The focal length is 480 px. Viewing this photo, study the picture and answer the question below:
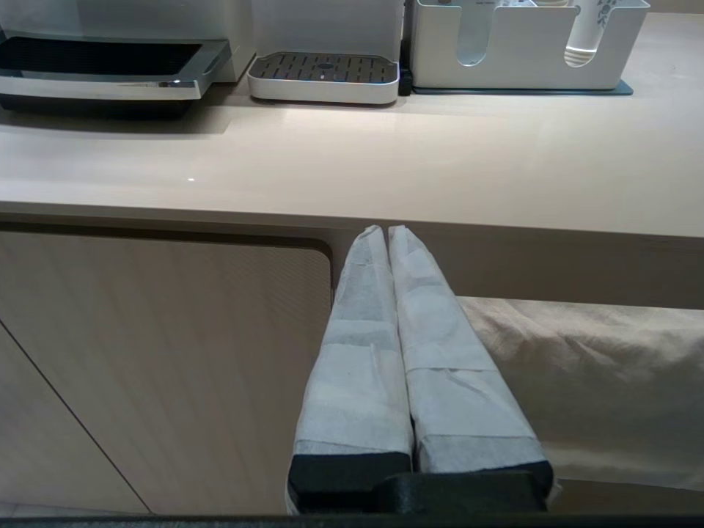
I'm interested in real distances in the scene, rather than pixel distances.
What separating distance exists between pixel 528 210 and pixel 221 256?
29.4 cm

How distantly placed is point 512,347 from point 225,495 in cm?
61.7

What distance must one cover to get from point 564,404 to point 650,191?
42.4cm

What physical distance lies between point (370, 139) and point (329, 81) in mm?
108

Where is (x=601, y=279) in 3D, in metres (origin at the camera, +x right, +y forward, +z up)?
(0.243, 0.469, -0.015)

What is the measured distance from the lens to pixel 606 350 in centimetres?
74.1

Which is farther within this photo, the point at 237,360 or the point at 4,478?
the point at 4,478

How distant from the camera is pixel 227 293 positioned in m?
0.504

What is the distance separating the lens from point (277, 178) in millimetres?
478

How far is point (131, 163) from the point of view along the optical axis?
0.494 meters

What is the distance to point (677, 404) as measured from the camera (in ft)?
2.458

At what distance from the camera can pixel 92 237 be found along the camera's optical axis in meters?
0.461

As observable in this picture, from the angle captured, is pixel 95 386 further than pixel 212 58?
Yes

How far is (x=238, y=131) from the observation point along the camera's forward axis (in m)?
0.546

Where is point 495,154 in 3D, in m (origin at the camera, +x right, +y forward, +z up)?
(0.154, 0.521, 0.118)

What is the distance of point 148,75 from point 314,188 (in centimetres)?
23.5

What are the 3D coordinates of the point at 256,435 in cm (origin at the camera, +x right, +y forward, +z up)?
(-14.8, 73.5, -26.4)

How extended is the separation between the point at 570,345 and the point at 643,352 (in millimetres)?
108

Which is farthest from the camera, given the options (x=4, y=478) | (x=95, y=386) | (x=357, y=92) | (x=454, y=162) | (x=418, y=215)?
(x=4, y=478)

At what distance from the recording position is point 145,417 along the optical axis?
0.721 metres

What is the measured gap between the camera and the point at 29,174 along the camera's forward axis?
0.477 meters

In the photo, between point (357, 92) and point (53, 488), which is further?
point (53, 488)

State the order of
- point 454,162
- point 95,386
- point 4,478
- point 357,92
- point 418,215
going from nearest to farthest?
1. point 418,215
2. point 454,162
3. point 357,92
4. point 95,386
5. point 4,478
